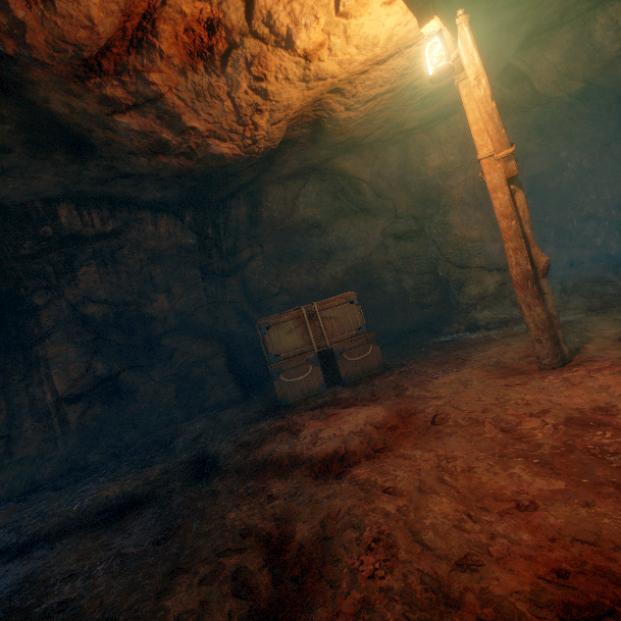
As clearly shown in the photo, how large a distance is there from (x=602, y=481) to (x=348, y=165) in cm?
816

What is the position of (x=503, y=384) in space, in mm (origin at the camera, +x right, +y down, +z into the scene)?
(2392, 924, 4061)

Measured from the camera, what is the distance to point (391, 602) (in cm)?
164

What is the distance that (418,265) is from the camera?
31.2ft

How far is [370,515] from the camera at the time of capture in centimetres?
234

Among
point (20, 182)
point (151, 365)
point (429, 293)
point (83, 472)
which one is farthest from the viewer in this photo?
point (429, 293)

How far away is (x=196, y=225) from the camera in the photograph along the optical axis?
8560 mm

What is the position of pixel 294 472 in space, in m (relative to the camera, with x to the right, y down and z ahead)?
(-0.18, 1.82, 3.65)

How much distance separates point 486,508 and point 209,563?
2017 mm

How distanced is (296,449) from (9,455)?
5.66 m

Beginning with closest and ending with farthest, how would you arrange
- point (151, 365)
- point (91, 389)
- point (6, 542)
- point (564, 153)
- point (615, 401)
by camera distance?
point (615, 401) < point (6, 542) < point (91, 389) < point (151, 365) < point (564, 153)

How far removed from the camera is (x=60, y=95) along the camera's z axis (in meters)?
3.95

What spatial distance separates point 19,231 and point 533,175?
16.1m

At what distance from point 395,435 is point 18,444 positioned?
695cm

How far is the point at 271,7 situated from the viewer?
3.40m

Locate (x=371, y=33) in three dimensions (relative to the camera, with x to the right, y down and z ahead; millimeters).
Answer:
(726, -3292, 3881)

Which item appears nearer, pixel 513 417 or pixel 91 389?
pixel 513 417

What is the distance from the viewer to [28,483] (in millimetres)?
5640

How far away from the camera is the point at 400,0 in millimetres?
3598

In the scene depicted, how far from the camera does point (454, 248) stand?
329 inches

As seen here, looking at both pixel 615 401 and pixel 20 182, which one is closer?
pixel 615 401

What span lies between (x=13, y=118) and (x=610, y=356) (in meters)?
8.19
